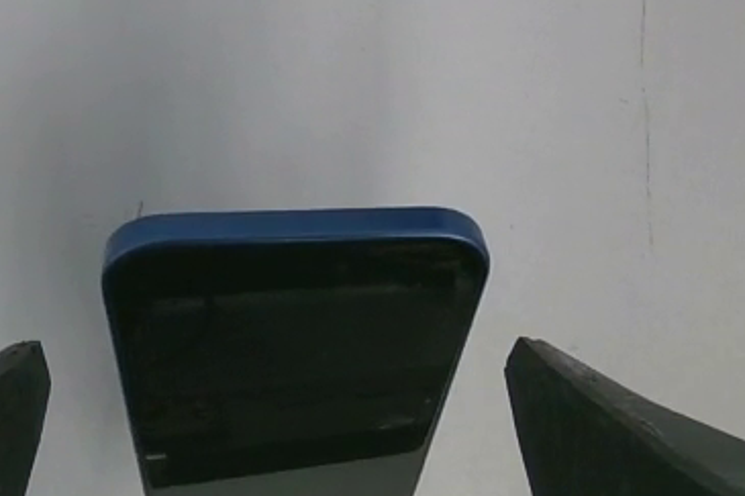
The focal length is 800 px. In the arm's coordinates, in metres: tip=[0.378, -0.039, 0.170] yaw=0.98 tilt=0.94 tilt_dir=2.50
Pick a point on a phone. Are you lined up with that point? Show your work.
Phone: pixel (288, 341)
Spot straight below the gripper: (271, 338)
Gap right in the picture ≈ 0.004 m
Gap up in the picture ≈ -0.001 m
Picture right, in the arm's axes = (cos(yaw), sin(yaw)) = (cos(0.98), sin(0.98)) = (0.557, 0.830)
Picture up, in the arm's axes = (-sin(yaw), cos(yaw)) = (-0.830, 0.557)
Move = gap right × picture right + gap up × picture up = 0.004 × (0.557, 0.830) + (-0.001) × (-0.830, 0.557) = (0.003, 0.003) m
Target = tip + move = (0.378, -0.039) + (0.003, 0.003) = (0.381, -0.036) m
Length of the move = √(0.003² + 0.003²) = 0.004 m
Lined up (within 0.02 m)? 0.004 < 0.02, so yes
